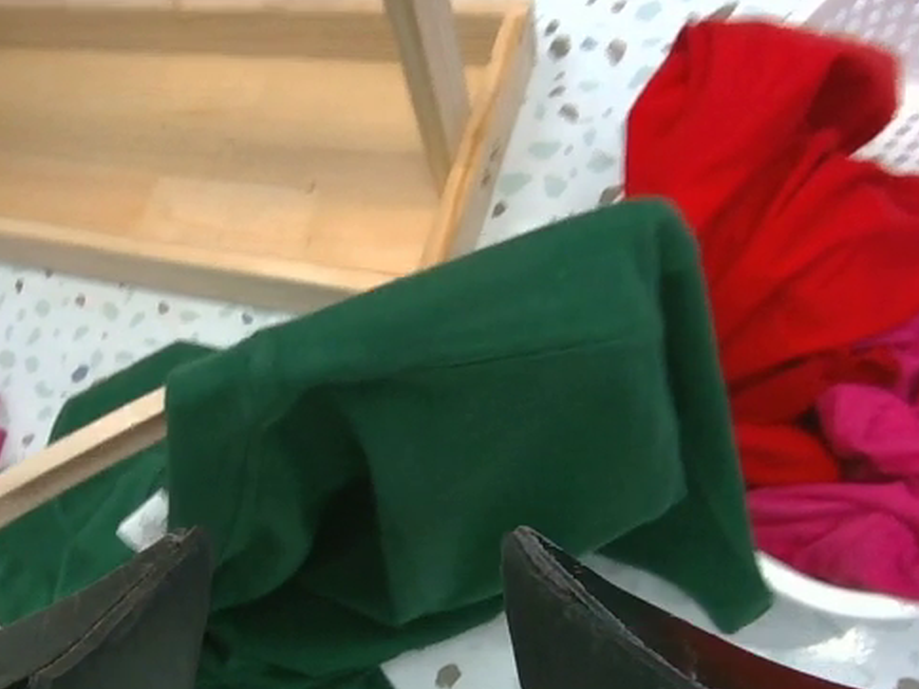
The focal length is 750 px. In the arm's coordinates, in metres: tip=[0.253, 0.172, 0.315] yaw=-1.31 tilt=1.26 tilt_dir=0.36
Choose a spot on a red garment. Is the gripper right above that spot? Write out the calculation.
Red garment: at (826, 249)
Where the gripper would land: (514, 675)
Error right in the image ≈ 0.162 m
Error up in the image ≈ 0.165 m
Image right, in the arm's axes = (cos(yaw), sin(yaw)) = (cos(-1.31), sin(-1.31)) = (0.258, -0.966)
Image up, in the arm's axes = (-sin(yaw), cos(yaw)) = (0.966, 0.258)
Move = error right × image right + error up × image up = 0.162 × (0.258, -0.966) + 0.165 × (0.966, 0.258) = (0.201, -0.114) m
New position = tip + move = (0.253, 0.172) + (0.201, -0.114) = (0.454, 0.058) m
Length of the move = √(0.201² + (-0.114)²) = 0.231 m
Lined up (within 0.02 m)? 0.231 ≥ 0.02, so no
